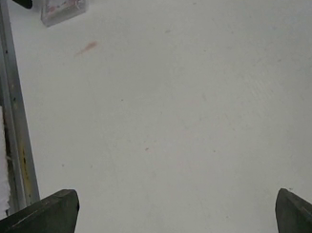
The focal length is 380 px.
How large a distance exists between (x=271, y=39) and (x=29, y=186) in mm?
310

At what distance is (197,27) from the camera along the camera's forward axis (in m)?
0.426

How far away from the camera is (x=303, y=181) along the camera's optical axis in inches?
11.99

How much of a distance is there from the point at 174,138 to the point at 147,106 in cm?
5.2

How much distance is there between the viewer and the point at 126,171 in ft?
1.259

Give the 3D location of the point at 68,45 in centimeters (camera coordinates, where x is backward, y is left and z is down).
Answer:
(-50.2, 11.1, -8.9)

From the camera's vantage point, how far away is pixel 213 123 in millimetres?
366

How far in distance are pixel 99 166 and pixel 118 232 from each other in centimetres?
7.6

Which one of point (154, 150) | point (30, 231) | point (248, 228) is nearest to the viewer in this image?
point (30, 231)

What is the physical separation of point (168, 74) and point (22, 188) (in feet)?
0.694

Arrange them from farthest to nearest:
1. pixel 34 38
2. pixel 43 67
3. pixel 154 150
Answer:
pixel 34 38 > pixel 43 67 > pixel 154 150

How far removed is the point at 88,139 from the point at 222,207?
0.175 metres

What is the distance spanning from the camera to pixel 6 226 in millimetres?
104

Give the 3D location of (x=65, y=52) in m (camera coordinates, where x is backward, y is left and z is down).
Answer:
(-0.500, 0.114, -0.080)

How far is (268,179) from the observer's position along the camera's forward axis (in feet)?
1.044

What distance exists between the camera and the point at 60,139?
1.443ft

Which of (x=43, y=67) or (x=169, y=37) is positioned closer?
(x=169, y=37)

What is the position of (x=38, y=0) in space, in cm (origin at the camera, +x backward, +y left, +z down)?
(-57.2, 16.6, -16.5)

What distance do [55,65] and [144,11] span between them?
0.133 metres

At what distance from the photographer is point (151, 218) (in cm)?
34.9

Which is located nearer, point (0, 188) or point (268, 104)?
point (268, 104)

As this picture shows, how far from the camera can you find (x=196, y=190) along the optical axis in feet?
1.124

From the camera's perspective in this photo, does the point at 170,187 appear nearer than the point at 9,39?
Yes
